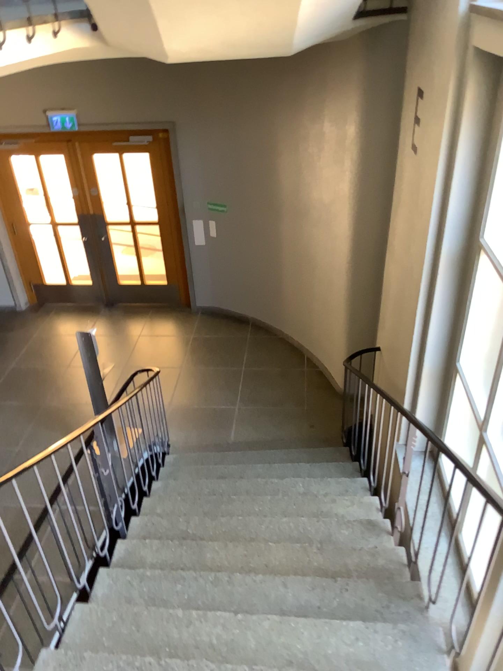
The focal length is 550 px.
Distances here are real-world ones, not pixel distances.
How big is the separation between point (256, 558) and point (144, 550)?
64cm

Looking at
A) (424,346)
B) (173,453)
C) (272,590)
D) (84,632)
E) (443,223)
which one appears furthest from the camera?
(173,453)

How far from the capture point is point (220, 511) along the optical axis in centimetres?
359

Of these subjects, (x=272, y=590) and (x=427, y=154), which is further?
(x=427, y=154)

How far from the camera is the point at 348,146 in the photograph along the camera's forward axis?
187 inches

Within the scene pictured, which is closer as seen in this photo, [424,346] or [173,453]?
[424,346]

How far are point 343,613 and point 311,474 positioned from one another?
179 centimetres

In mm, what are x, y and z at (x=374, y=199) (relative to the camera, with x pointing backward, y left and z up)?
(-4699, -1055, 1095)

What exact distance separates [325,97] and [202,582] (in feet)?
13.1

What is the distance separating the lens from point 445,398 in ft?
12.1

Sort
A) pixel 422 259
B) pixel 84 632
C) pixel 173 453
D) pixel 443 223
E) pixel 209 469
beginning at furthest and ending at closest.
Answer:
pixel 173 453 > pixel 209 469 > pixel 422 259 > pixel 443 223 > pixel 84 632

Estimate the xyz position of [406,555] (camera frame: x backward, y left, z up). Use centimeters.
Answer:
(-297, -84, -122)

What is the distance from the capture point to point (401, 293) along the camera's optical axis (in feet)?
12.7

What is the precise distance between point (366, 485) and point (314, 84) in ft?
11.3

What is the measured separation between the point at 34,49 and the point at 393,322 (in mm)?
3005

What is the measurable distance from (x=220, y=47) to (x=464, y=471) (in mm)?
2812

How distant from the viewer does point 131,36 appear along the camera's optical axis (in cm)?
341

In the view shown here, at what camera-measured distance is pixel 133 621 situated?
243cm

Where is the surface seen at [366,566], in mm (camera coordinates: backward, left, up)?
(-2852, -600, -1226)

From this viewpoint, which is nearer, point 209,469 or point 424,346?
point 424,346

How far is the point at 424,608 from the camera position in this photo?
247cm

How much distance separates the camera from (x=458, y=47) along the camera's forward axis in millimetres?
2713

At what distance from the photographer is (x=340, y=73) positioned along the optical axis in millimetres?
4543
